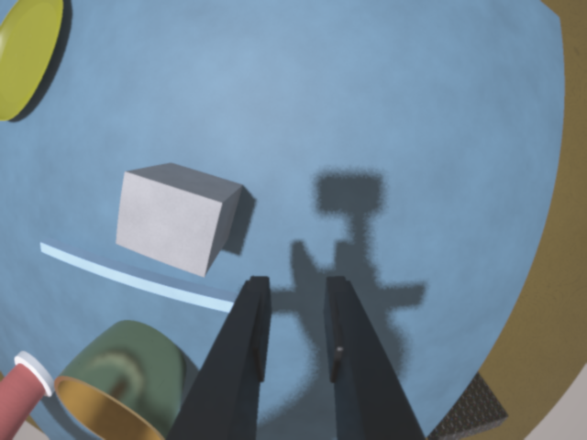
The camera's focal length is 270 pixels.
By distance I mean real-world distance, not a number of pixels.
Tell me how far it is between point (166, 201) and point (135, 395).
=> ~0.148 m.
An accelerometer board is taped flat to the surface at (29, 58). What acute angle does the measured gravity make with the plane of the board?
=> ~90°.
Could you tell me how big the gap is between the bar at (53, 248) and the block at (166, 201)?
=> ~0.045 m.
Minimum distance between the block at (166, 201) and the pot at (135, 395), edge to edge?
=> ~0.106 m.
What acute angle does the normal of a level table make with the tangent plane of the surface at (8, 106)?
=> ~62°.
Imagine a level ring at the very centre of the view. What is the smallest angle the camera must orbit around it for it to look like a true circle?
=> ~16°.
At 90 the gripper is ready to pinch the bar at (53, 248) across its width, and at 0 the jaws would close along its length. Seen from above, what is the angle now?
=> ~12°.
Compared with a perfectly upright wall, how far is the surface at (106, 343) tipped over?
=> ~6°.
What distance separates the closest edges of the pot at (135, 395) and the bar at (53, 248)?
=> ~0.049 m.
